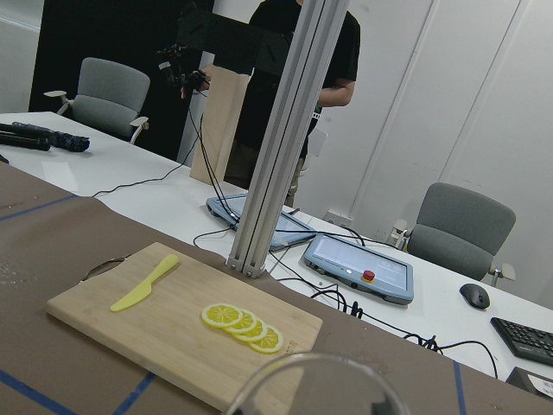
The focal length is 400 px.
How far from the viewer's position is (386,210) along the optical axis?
2.596 metres

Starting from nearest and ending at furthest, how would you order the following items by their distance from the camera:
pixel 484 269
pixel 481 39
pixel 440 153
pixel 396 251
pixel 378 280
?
pixel 378 280
pixel 396 251
pixel 484 269
pixel 481 39
pixel 440 153

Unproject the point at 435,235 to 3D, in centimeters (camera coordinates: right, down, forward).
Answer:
(81.9, 15.3, 207.9)

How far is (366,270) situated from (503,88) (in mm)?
1735

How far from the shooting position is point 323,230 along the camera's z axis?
1.321 metres

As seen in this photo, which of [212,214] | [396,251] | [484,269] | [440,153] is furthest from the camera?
[440,153]

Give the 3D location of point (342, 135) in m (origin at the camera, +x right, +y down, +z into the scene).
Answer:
(0.414, -0.451, 2.542)

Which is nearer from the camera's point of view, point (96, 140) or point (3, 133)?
point (3, 133)

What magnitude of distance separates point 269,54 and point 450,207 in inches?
52.66

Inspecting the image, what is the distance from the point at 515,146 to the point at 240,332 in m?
2.287

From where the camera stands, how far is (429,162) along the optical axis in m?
2.436

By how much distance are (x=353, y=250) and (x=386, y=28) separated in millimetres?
1658

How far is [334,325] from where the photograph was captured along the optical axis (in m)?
0.676

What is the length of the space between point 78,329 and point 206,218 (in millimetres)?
671

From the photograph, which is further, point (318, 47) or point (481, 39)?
point (481, 39)

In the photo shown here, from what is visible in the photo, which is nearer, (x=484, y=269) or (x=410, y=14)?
(x=484, y=269)

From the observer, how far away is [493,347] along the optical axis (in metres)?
0.963

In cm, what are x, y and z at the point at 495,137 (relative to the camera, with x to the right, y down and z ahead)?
(125.4, -39.3, 229.6)

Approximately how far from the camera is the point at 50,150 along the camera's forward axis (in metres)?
1.286

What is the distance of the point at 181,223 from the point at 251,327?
0.580 metres

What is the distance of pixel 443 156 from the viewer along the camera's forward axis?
7.883 feet

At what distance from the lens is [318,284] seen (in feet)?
3.258

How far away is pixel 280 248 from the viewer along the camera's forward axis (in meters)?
1.099
